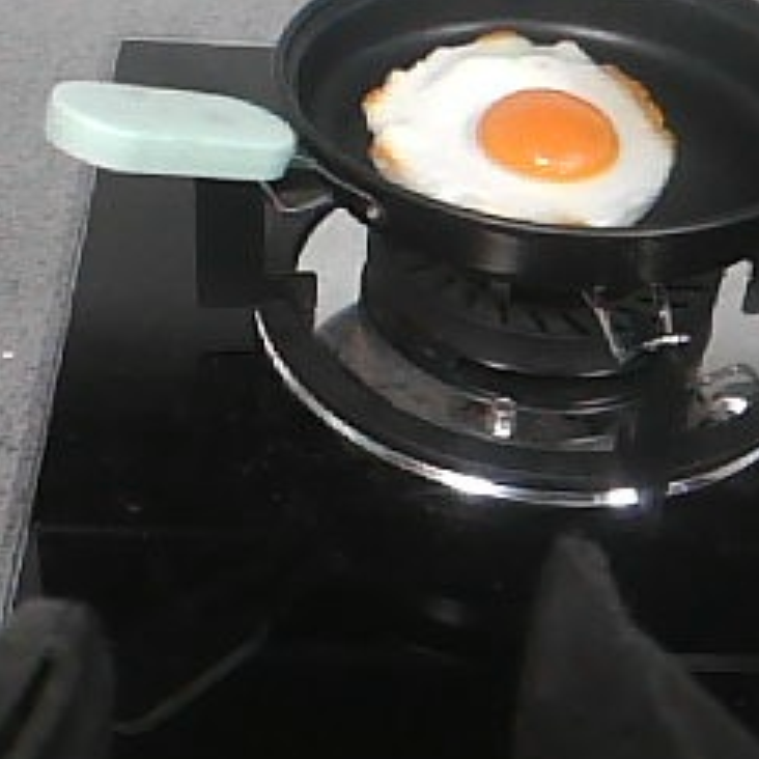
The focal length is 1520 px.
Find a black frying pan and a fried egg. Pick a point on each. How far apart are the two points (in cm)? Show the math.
Black frying pan: pixel (748, 88), depth ≈ 46.5 cm
Fried egg: pixel (511, 129), depth ≈ 43.2 cm
Difference across the image ≈ 7.7 cm
Depth difference = 46.5 - 43.2 = 3.3 cm
Total distance = √(difference across the image² + depth difference²) = √(7.7² + 3.3²) = 8.4 cm
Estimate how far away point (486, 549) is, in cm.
41.2
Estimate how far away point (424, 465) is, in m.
0.423
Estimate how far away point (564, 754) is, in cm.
11.6
